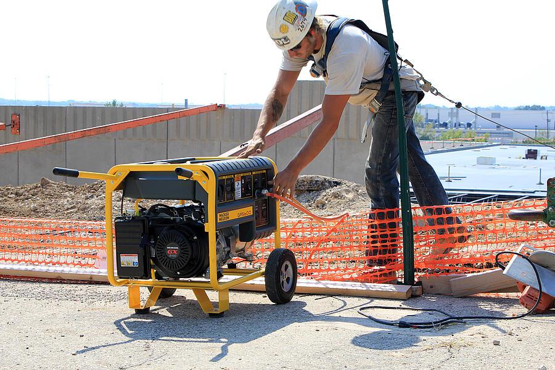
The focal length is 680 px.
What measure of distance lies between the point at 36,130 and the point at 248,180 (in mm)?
10781

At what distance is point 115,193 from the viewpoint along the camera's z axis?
10266 mm

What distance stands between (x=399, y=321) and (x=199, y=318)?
125 centimetres

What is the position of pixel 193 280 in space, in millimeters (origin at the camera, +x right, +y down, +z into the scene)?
(-537, 616, 4348)

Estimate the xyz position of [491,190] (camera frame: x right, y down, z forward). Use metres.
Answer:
(3.10, 0.08, 9.81)

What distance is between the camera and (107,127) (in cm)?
968

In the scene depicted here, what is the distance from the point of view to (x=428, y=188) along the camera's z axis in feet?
17.9

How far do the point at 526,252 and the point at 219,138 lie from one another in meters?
7.90

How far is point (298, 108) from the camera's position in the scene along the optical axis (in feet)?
36.9

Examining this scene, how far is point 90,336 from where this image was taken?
3850 millimetres

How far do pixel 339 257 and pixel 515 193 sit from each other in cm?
442

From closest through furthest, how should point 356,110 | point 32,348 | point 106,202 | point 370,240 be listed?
point 32,348 → point 106,202 → point 370,240 → point 356,110

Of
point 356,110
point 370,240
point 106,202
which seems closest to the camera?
point 106,202

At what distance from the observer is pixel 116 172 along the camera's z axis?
4.23 meters

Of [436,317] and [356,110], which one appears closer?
[436,317]

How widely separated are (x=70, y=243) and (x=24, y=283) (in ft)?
6.54

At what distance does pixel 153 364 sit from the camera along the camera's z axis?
11.0 ft

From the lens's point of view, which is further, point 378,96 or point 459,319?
point 378,96

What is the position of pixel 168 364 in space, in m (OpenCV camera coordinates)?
(-0.54, 0.88, 3.33)

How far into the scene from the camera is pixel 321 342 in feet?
11.9

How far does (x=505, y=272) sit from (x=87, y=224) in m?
3.57

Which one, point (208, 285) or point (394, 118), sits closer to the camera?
point (208, 285)

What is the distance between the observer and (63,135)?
366 inches
